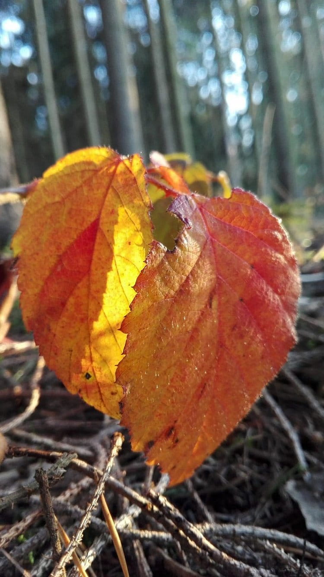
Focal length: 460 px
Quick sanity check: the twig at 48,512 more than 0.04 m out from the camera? Yes
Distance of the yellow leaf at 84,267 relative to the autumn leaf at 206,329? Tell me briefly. Somewhere around 0.033 m.
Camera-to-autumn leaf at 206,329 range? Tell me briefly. That's 0.100 m.
